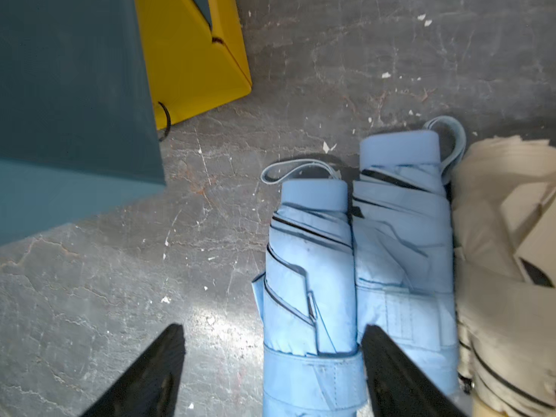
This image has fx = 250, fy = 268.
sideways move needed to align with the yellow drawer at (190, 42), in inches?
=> left 2.6
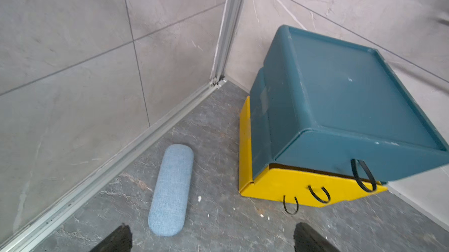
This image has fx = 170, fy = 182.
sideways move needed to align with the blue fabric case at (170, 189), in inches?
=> left 2.9
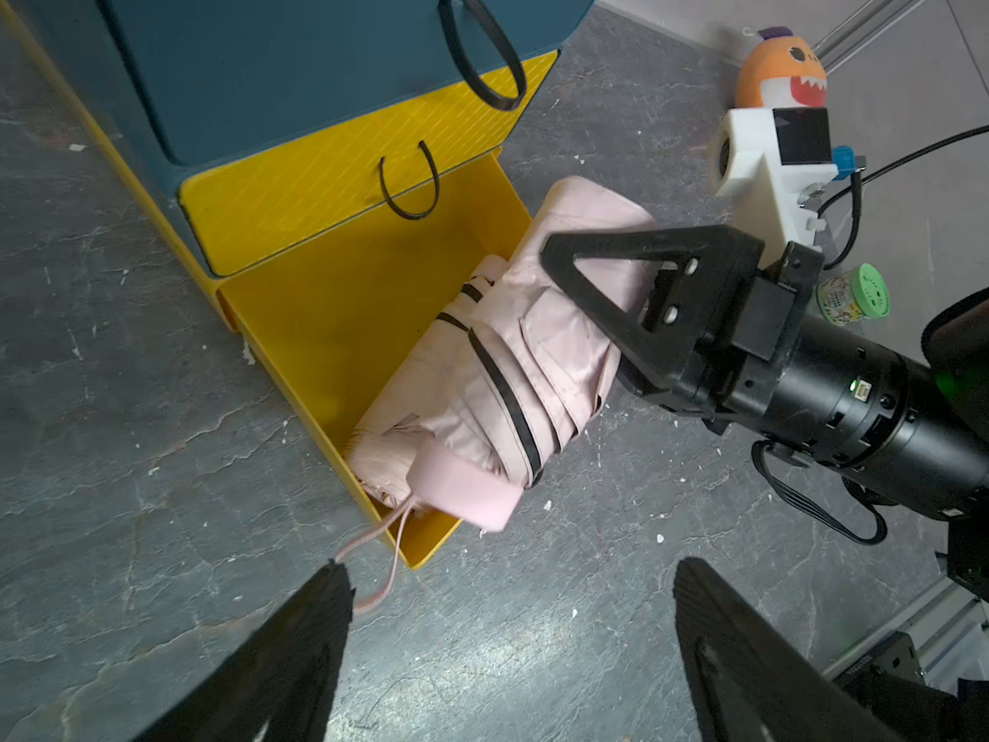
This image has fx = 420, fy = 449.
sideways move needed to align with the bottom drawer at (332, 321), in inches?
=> left 4.6
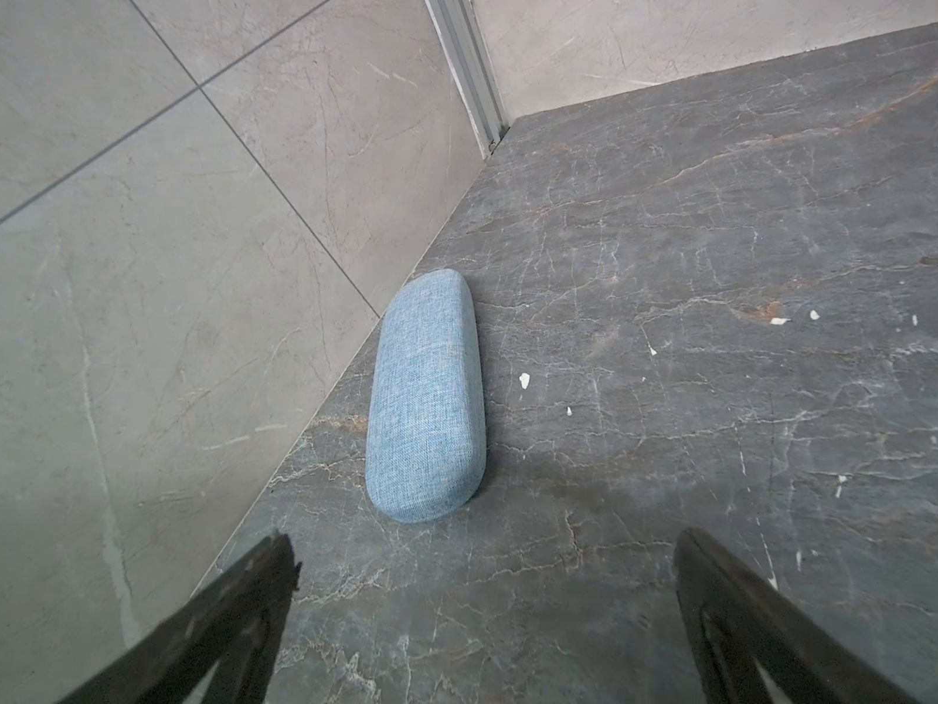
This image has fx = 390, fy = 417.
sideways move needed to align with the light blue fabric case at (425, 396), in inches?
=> left 1.2
